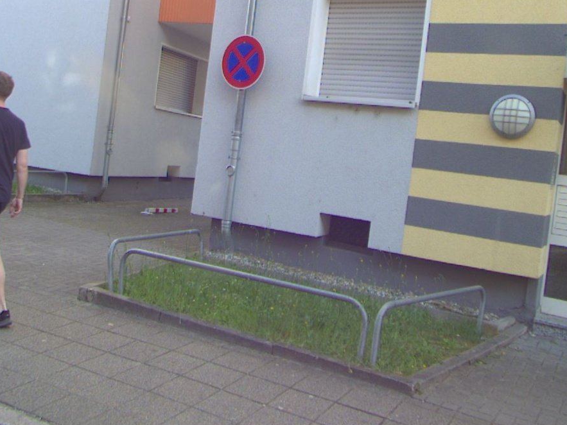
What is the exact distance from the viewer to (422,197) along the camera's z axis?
6369 millimetres

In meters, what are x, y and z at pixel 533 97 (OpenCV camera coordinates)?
(2.27, -1.01, 5.86)

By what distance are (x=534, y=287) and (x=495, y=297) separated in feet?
1.19

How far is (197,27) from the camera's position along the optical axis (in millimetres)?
12876

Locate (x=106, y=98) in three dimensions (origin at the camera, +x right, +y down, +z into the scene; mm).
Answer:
(-3345, -2076, 11719)

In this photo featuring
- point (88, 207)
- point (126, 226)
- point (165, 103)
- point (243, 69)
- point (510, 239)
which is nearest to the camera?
point (510, 239)

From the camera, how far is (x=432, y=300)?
21.0 feet

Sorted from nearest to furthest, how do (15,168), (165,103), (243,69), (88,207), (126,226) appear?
(15,168), (243,69), (126,226), (88,207), (165,103)

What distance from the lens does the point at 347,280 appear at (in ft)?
22.3

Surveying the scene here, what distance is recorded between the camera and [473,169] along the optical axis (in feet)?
20.1

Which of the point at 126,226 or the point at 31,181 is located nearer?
the point at 31,181

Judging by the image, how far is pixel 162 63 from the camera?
44.9 feet

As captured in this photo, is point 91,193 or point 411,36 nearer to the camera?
point 411,36

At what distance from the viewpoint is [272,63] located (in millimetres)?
7019

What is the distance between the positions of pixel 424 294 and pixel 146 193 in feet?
28.2

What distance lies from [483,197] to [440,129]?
0.75 m

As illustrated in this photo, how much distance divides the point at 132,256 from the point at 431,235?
343 centimetres

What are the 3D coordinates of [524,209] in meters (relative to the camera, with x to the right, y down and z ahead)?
(2.19, -0.04, 5.92)

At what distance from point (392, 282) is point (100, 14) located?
25.7 feet

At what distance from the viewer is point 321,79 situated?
713cm

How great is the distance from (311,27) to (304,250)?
2.37 meters

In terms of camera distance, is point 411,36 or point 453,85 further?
point 411,36

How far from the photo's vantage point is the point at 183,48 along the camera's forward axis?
1394cm
